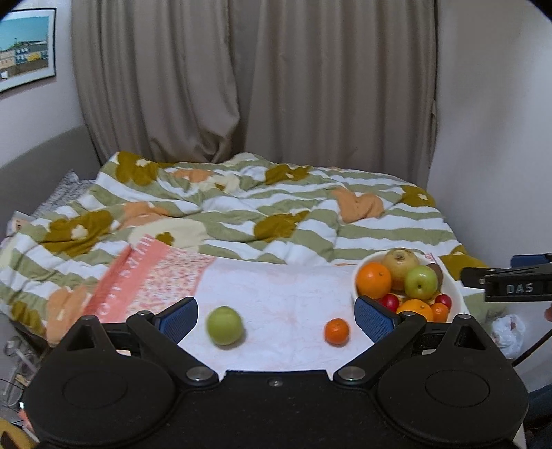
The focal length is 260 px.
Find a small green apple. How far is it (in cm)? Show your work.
Position in the image: (225, 325)
Edges: (205, 332), (243, 322)
Size in pixels = √((243 − 205)² + (332 − 322)²) = 39 px
Real size ≈ 5.3 cm
Distance from the camera = focal length × real size ÷ size in pixels = 260 × 5.3 ÷ 39 = 35.3 cm
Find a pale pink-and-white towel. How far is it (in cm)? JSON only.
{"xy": [276, 290], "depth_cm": 42.3}
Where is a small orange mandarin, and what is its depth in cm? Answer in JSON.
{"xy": [336, 331], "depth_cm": 32.7}
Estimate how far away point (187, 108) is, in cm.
124.1
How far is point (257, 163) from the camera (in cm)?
131.4
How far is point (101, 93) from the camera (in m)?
1.141
